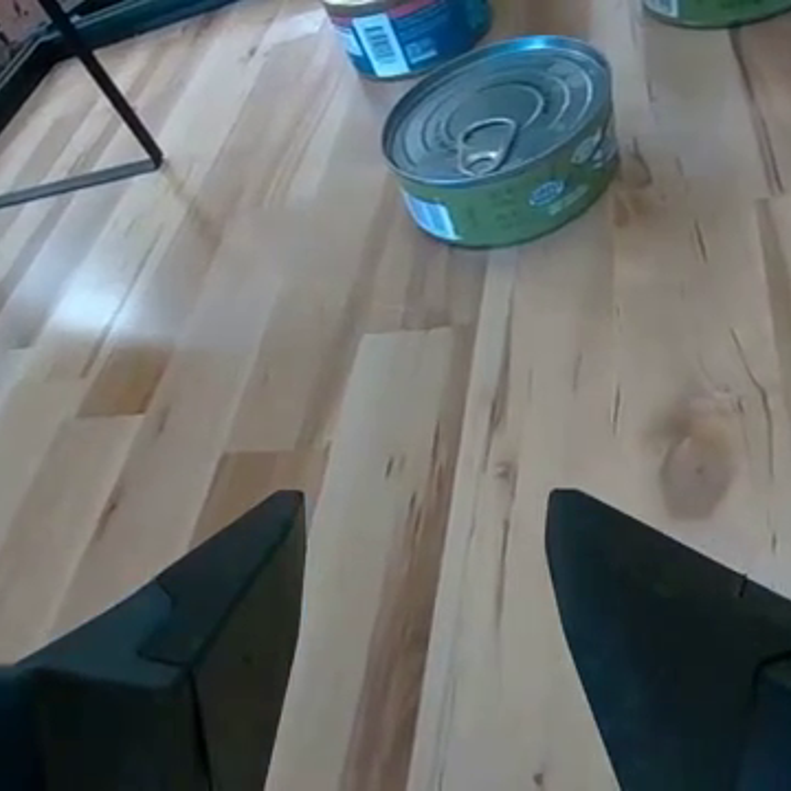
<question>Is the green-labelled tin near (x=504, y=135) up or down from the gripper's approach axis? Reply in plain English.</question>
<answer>In the gripper's own frame, pointing straight at the green-labelled tin near (x=504, y=135) requires the gripper to move up.</answer>
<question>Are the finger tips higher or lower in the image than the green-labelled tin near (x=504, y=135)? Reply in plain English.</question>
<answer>In the image, the finger tips appear lower than the green-labelled tin near (x=504, y=135).</answer>
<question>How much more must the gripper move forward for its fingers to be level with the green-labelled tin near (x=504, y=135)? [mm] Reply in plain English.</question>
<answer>Measured along the approach axis, the fingertips are short of the green-labelled tin near (x=504, y=135) by 171 millimeters.</answer>
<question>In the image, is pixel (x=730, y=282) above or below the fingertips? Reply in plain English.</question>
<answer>In the image, pixel (x=730, y=282) is above the fingertips.</answer>
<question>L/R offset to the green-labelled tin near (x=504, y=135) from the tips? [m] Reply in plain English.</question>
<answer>The sideways correction needed to align the end effector with the green-labelled tin near (x=504, y=135) is 0.037 meters to the right.</answer>
